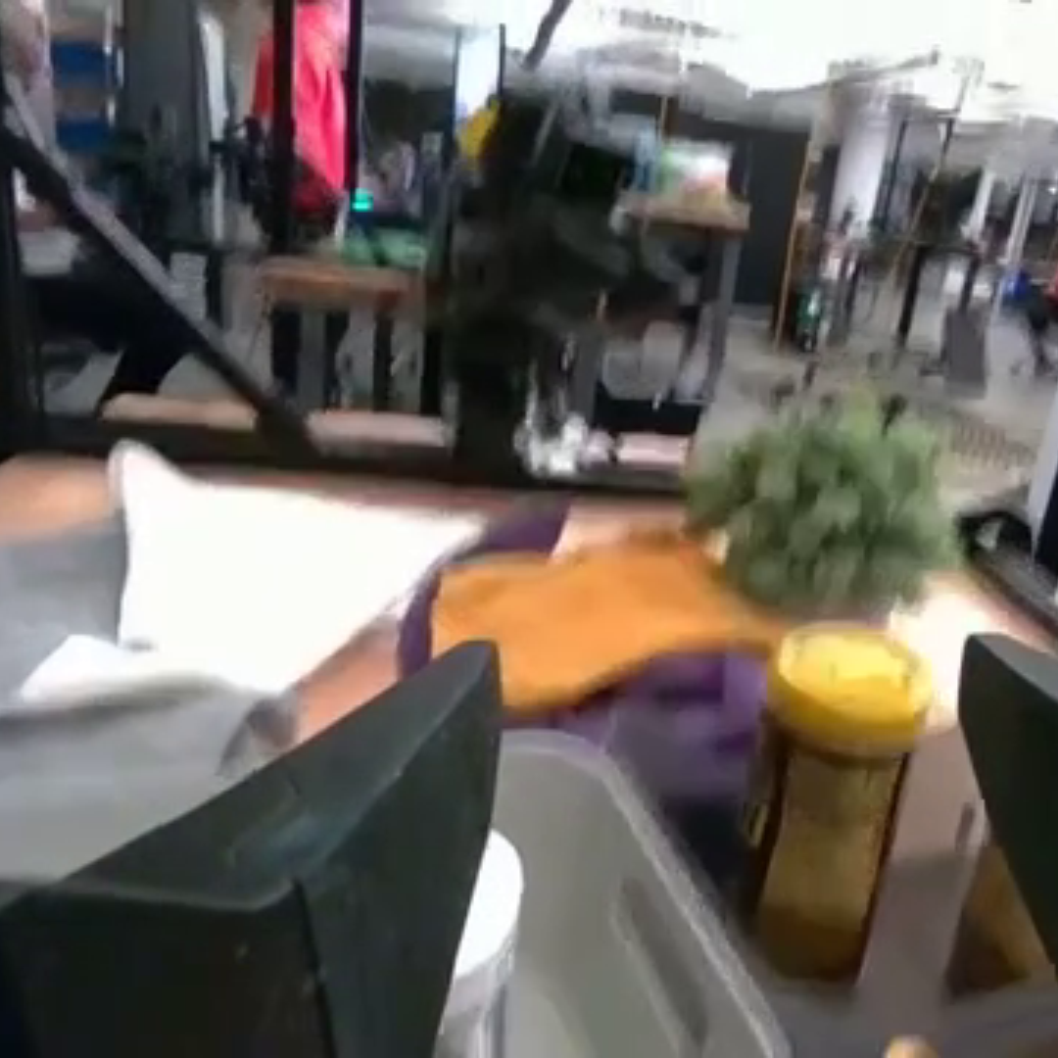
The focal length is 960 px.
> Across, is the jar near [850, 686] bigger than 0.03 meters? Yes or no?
Yes
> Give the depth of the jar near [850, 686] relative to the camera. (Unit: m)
About 0.281 meters
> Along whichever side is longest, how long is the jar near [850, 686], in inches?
About 4.5 inches
